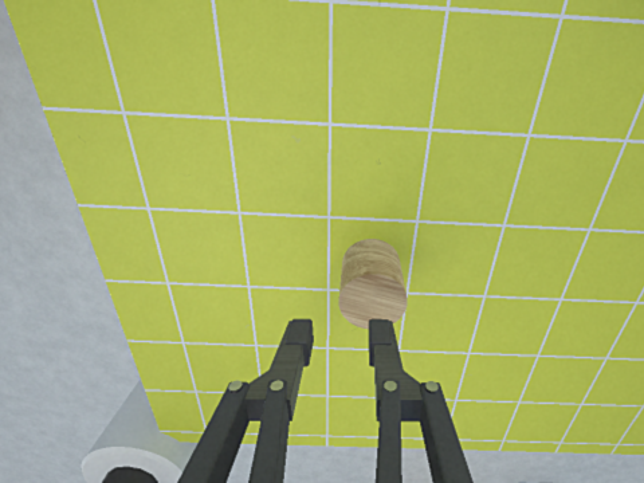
Operator: For the log: distance between pixel x=615, y=262 and the cylinder seen at x=372, y=283?
Robot: 16.6 cm.
Operator: What's the camera's distance to the cylinder seen at x=372, y=283?
Robot: 17.5 cm.
Operator: What is the distance between the camera and pixel x=71, y=444?
Robot: 189.2 cm.
Operator: Depth order question: does pixel x=75, y=148 come after pixel x=325, y=78 going away from the camera?
Robot: Yes.
Operator: Pixel x=615, y=262 is how far from the camera?
Robot: 19.6 cm.
Operator: Checking: how far is pixel x=212, y=31 from my camera right now?
Robot: 16.6 cm.
Operator: Judging from the image, how far is pixel x=442, y=35 from pixel x=604, y=34?
Robot: 7.8 cm.
Operator: Let me know the depth of pixel x=604, y=34.
Robot: 14.4 cm.
